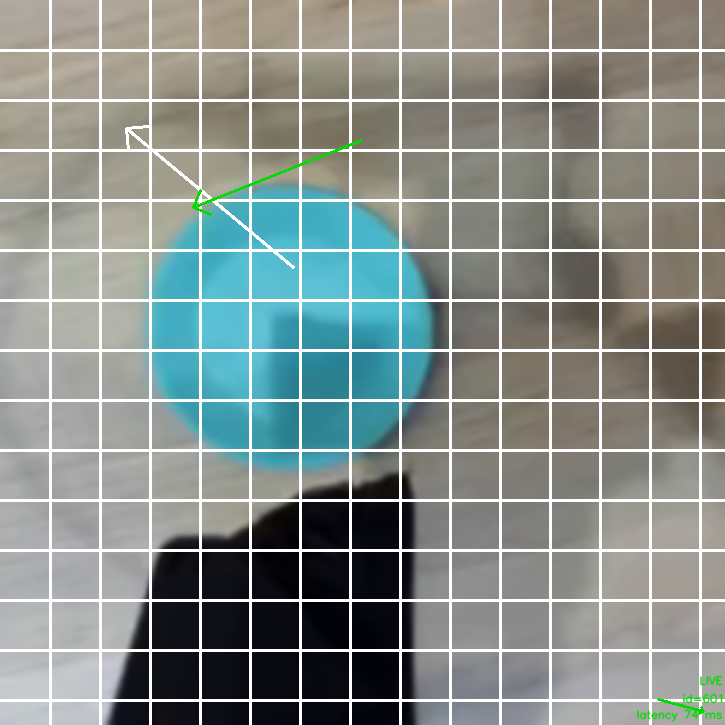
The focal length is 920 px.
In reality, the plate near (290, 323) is eleven centimetres wide.
